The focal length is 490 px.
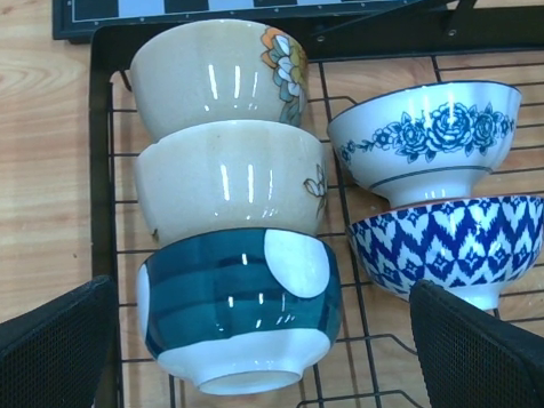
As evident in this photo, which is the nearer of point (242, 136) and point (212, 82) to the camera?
point (242, 136)

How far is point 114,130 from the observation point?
0.373m

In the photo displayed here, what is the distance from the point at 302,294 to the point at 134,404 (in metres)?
0.162

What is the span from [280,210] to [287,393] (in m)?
0.141

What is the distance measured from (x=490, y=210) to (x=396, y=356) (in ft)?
0.439

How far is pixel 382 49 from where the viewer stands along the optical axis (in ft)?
1.251

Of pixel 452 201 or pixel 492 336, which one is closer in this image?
pixel 492 336

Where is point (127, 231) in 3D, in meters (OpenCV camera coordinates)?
(-0.105, 0.020, 0.357)

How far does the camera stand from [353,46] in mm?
370

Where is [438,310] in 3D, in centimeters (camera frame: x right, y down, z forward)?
(4.3, 2.8, 12.7)

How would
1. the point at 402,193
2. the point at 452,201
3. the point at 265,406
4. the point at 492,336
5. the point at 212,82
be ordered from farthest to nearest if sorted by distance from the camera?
the point at 265,406, the point at 402,193, the point at 212,82, the point at 452,201, the point at 492,336

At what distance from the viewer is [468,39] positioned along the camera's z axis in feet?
1.258

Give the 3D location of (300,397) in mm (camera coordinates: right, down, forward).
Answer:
(19, 129, 322)

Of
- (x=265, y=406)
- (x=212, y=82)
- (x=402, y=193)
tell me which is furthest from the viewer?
(x=265, y=406)

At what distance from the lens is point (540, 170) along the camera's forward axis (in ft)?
1.266

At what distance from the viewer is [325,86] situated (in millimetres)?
393

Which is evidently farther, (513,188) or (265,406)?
(513,188)

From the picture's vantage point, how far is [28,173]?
0.366 meters

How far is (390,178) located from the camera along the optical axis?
29.2 cm

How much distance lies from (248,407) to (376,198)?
17.4cm

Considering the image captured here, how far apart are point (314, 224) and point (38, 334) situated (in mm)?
187

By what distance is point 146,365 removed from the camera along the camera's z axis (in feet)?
1.072

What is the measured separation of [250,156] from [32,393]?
17.1 centimetres
